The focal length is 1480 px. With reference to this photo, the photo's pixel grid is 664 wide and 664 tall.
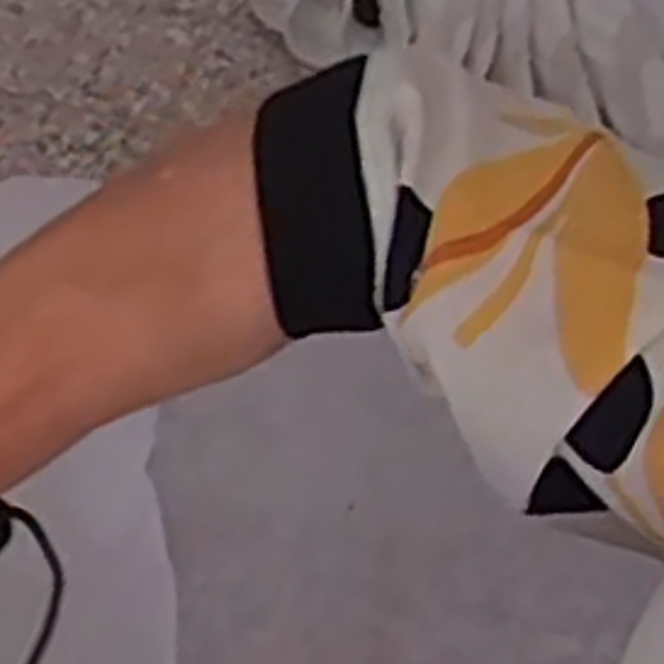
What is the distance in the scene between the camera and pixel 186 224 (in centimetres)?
36.8

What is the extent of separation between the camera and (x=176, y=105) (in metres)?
1.131

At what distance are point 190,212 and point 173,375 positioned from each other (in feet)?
0.141

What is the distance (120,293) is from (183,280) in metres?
0.016

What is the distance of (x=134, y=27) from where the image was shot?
1.176 metres

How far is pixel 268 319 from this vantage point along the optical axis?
0.388 m

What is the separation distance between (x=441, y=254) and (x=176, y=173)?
7.1 centimetres

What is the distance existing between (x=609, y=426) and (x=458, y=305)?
0.045 metres

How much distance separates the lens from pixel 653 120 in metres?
1.069

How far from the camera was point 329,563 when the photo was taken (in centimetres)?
90.9

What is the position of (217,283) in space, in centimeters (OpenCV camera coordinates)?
(-2.9, -1.2, 37.5)

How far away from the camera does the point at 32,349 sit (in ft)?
1.174

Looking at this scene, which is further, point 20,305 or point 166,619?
point 166,619

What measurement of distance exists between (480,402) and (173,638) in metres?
0.547

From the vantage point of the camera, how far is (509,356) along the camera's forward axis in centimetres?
34.3

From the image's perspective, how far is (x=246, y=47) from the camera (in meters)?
1.176

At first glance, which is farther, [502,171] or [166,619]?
[166,619]

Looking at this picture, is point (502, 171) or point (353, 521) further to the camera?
point (353, 521)

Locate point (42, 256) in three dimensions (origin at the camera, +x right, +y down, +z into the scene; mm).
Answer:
(-72, -19, 364)

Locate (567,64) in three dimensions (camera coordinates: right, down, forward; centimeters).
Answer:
(17.0, -19.3, 106.4)
